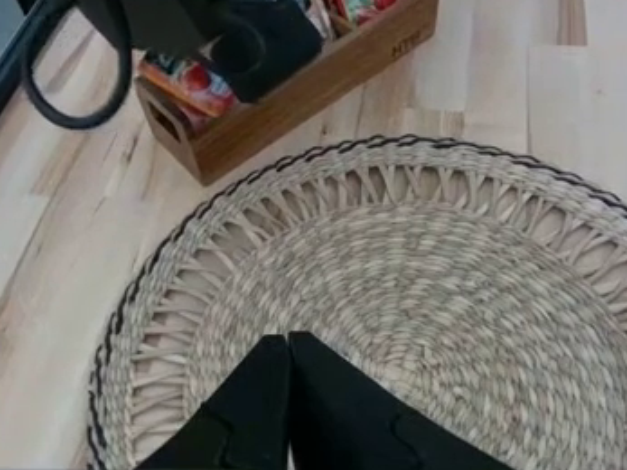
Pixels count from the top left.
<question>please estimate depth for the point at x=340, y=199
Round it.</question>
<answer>16 inches</answer>
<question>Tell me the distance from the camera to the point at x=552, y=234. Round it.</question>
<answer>15 inches</answer>
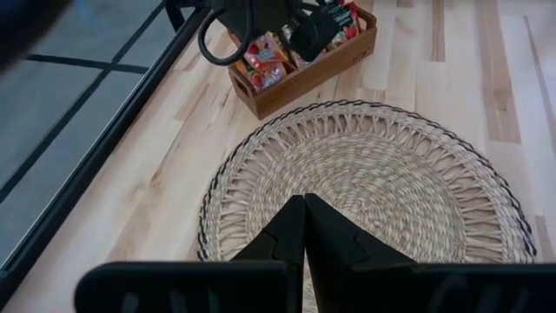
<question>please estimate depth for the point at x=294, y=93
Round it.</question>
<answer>18 inches</answer>
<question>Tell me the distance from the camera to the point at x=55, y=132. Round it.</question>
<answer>67 inches</answer>
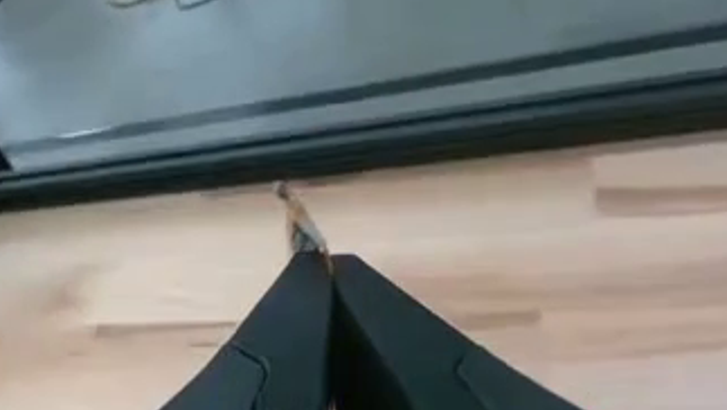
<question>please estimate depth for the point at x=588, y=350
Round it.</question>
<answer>11 inches</answer>
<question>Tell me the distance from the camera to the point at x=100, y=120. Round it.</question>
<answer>95 inches</answer>
